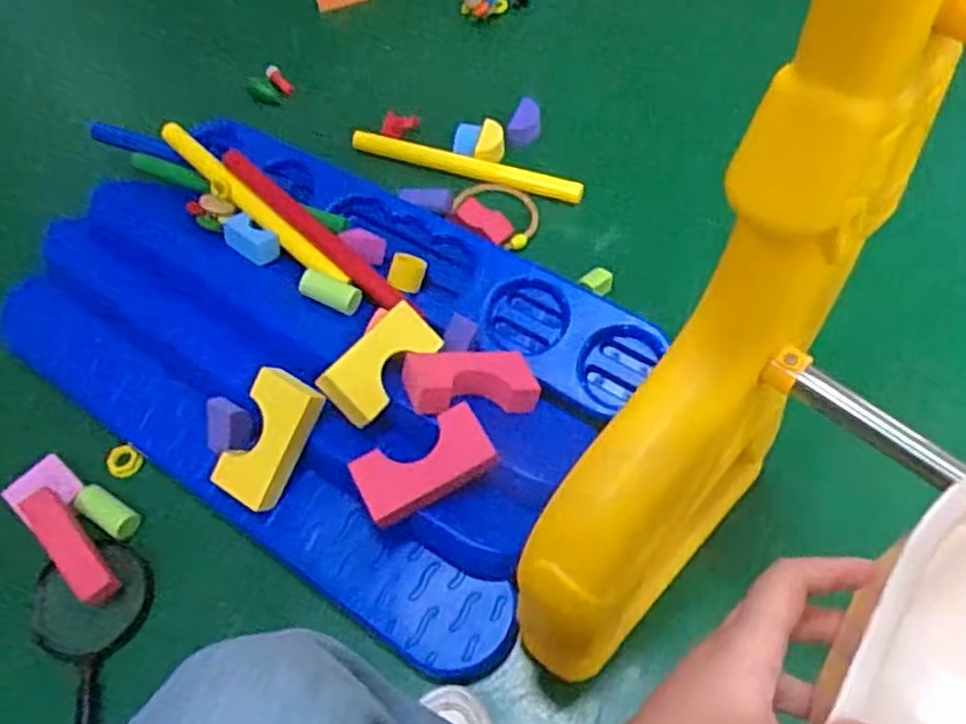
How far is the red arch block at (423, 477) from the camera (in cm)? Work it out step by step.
Endpoints: (361, 498), (484, 431)
True size ≈ 14.9 cm
Size in pixels = sqrt((484 - 361)^2 + (498 - 431)^2) = 140 px
Focal length ≈ 800 px
Distance from the camera = focal length * true size / size in pixels = 800 * 14.9 / 140 = 85.1 cm
